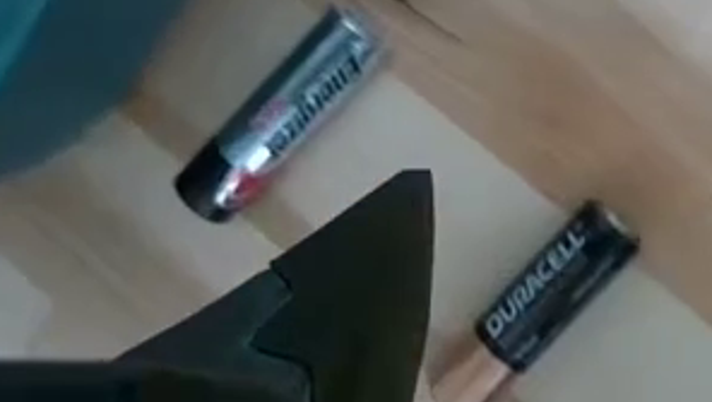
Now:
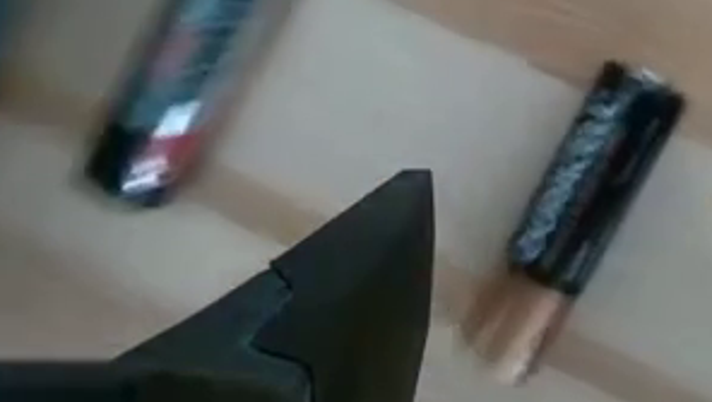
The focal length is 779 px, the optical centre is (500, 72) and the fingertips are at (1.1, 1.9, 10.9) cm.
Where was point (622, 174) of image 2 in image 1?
[576, 292]
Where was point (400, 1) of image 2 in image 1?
[444, 111]
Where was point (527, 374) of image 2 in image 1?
out of view
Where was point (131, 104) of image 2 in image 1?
[227, 142]
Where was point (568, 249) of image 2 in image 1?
[521, 338]
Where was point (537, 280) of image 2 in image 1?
[494, 353]
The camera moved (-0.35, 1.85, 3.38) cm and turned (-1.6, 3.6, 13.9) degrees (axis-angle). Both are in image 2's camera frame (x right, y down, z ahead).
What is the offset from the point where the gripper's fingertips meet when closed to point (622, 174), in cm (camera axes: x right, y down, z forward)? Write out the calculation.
Match in image 1: (576, 292)
Lens distortion: small
Without the rotation = (576, 292) rotated by (1.6, -3.6, -13.9) degrees = (574, 249)
Shift in y = 249 - 174 = 75 px
Pixels from centre = 249 - 72 = 177 px
Depth = (focal length * move down - pixels from centre * move ahead) / shift = (779 * 1.85 - 177 * 3.38) / 75 = (1441.15 - 598.26) / 75 = 842.89 / 75 = 11.2 cm
Right of the camera = (x - centre x) * depth / focal length = (622 - 500) * 11.2 / 779 = 1.8 cm
Down from the camera = (y - centre y) * depth / focal length = (174 - 72) * 11.2 / 779 = 1.5 cm
From the fingertips = (right, down, depth) - fingertips = (1.8, 1.5, 11.2) - (1.1, 1.9, 10.9) = (0.7, -0.4, 0.3) cm
Is that point where the fingertips would close? yes
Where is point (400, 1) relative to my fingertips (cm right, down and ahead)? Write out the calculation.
Match in image 1: (444, 111)
Lens distortion: small
Without the rotation = (444, 111) rotated by (1.6, -3.6, -13.9) degrees = (404, 108)
Shift in y = 108 - 1 = 107 px
Pixels from centre = 108 - 72 = 36 px
Depth = (focal length * move down - pixels from centre * move ahead) / shift = (779 * 1.85 - 36 * 3.38) / 107 = (1441.15 - 121.68) / 107 = 1319.47 / 107 = 12.3 cm
Right of the camera = (x - centre x) * depth / focal length = (400 - 500) * 12.3 / 779 = -1.6 cm
Down from the camera = (y - centre y) * depth / focal length = (1 - 72) * 12.3 / 779 = -1.1 cm
From the fingertips = (right, down, depth) - fingertips = (-1.6, -1.1, 12.3) - (1.1, 1.9, 10.9) = (-2.7, -3.0, 1.4) cm
Is that point where the fingertips would close? no
